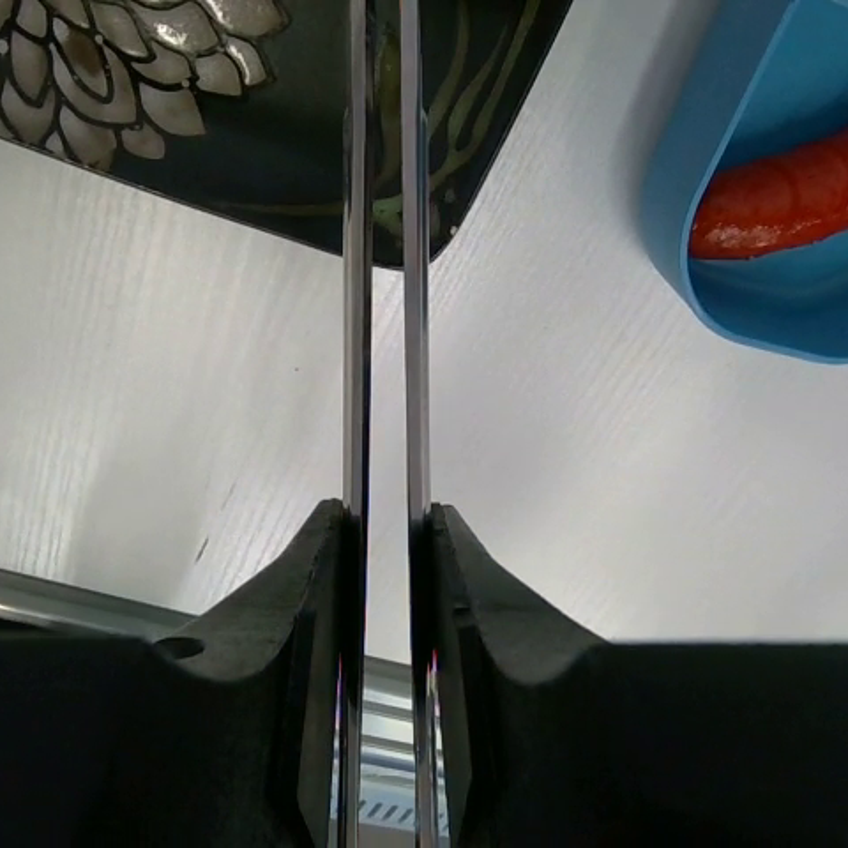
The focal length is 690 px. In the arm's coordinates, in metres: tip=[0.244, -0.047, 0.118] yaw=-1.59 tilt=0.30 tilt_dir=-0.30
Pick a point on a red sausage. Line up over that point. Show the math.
Red sausage: at (794, 198)
Spot straight below the gripper: (370, 312)
Gap right in the image ≈ 0.122 m
Gap up in the image ≈ 0.047 m
Image right, in the arm's axes = (cos(yaw), sin(yaw)) = (cos(-1.59), sin(-1.59)) = (-0.019, -1.000)
Image up, in the arm's axes = (-sin(yaw), cos(yaw)) = (1.000, -0.019)
Move = gap right · image right + gap up · image up = 0.122 · (-0.019, -1.000) + 0.047 · (1.000, -0.019) = (0.045, -0.123) m
Goal = tip + move = (0.244, -0.047) + (0.045, -0.123) = (0.289, -0.170) m
Length of the move = √(0.045² + (-0.123)²) = 0.131 m
Lined up before the move (within 0.02 m)? 0.131 ≥ 0.02, so no
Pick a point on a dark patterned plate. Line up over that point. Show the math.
Dark patterned plate: at (205, 101)
Spot straight below the gripper: (370, 312)
Gap right in the image ≈ -0.045 m
Gap up in the image ≈ 0.070 m
Image right, in the arm's axes = (cos(yaw), sin(yaw)) = (cos(-1.59), sin(-1.59)) = (-0.019, -1.000)
Image up, in the arm's axes = (-sin(yaw), cos(yaw)) = (1.000, -0.019)
Move = gap right · image right + gap up · image up = -0.045 · (-0.019, -1.000) + 0.070 · (1.000, -0.019) = (0.071, 0.044) m
Goal = tip + move = (0.244, -0.047) + (0.071, 0.044) = (0.315, -0.003) m
Length of the move = √(0.071² + 0.044²) = 0.084 m
Lined up before the move (within 0.02 m)? 0.084 ≥ 0.02, so no
